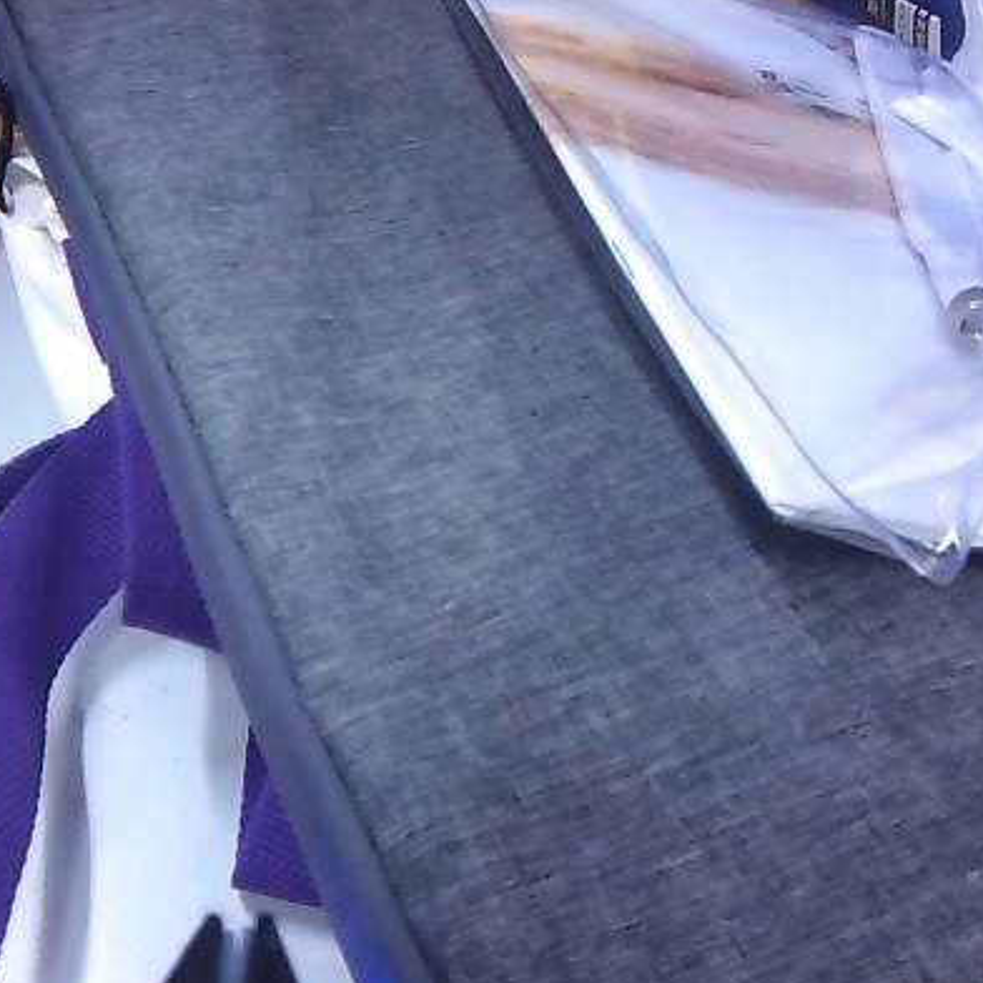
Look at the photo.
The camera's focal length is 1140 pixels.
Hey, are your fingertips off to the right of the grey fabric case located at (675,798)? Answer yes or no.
No.
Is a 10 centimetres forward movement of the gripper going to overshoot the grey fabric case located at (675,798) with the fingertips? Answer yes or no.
Yes.
